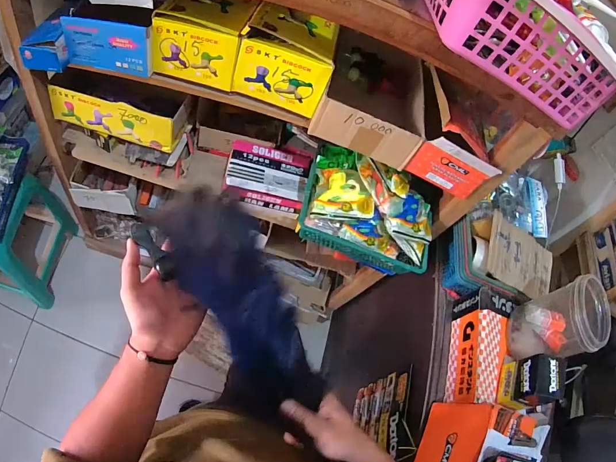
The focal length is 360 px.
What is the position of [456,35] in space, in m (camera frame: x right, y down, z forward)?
(0.188, -0.227, 0.349)

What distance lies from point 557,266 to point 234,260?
1.583m

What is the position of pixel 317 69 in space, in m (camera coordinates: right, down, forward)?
(0.024, -0.254, 0.523)

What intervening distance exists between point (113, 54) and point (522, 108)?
0.690 m

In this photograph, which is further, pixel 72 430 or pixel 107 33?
pixel 107 33

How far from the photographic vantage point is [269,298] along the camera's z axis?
0.337 metres

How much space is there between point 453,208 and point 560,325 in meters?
0.369

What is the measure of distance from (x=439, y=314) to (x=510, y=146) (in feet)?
1.279

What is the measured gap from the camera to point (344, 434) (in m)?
0.319

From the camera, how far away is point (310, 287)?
1.277 meters

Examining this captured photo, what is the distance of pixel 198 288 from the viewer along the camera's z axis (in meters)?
0.323

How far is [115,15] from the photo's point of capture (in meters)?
0.469

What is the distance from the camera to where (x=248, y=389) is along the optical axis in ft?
1.074

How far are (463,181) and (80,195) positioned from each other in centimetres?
96.6

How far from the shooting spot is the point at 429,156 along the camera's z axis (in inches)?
23.58

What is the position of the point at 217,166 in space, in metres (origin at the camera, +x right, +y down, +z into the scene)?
(-0.210, -0.153, 0.805)

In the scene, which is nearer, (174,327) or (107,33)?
(174,327)

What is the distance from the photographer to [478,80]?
17.18 inches

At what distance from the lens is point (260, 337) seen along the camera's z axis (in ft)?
1.047

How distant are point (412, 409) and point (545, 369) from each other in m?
0.302
